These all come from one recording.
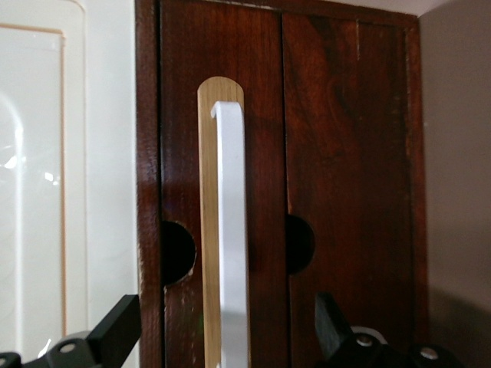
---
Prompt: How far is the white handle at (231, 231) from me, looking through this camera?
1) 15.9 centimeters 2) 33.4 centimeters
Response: 1

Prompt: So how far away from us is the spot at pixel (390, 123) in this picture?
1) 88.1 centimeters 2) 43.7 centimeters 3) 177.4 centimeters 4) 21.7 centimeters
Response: 4

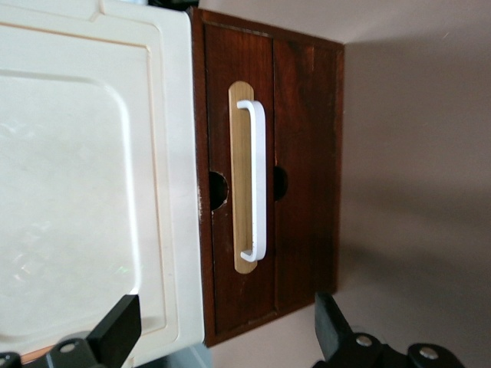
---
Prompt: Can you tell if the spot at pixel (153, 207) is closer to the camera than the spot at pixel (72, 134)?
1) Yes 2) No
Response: 2

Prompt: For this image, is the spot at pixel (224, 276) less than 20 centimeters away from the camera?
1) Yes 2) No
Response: 2

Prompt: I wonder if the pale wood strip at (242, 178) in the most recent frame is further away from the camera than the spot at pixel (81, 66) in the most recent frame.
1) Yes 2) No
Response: 1

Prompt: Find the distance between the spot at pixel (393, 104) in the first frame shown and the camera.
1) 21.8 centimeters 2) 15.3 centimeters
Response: 1

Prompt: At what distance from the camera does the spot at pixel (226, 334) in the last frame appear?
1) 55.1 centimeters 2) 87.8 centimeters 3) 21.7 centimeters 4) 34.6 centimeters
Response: 4

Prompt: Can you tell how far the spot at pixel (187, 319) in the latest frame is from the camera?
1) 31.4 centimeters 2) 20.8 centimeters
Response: 1

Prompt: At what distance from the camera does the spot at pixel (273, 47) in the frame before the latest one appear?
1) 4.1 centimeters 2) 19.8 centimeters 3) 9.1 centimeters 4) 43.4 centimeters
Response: 2

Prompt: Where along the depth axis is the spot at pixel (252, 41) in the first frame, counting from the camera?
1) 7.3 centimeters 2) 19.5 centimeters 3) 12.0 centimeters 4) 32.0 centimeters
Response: 2

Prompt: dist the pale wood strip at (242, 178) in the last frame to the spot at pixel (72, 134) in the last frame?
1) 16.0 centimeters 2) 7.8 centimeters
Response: 1

